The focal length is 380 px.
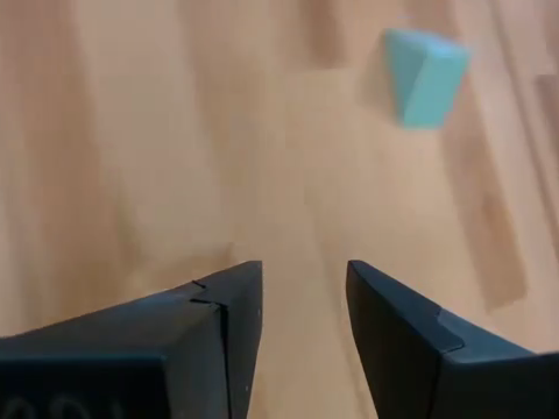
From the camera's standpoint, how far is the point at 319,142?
0.192 metres

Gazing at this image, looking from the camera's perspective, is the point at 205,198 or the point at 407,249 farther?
the point at 407,249

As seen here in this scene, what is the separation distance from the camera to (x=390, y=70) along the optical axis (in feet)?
0.712

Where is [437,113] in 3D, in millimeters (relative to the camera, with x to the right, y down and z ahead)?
(92, -56, 221)

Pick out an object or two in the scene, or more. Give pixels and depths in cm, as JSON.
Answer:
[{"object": "cyan block", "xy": [424, 77], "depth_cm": 20.2}]

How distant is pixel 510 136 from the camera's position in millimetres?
247

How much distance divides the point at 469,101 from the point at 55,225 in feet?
0.781

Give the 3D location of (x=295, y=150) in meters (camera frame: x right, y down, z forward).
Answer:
(0.008, -0.029, 0.186)

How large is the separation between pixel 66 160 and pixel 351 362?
15.4 centimetres

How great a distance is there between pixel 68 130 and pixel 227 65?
77 millimetres

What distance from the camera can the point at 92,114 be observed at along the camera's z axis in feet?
0.502

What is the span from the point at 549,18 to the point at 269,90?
0.791ft

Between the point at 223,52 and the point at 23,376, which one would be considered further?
the point at 223,52

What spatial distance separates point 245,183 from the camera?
174mm

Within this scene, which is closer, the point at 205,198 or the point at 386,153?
the point at 205,198

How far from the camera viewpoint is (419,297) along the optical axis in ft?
0.265

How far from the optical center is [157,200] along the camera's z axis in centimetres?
15.8

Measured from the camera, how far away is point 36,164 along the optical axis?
0.142 metres
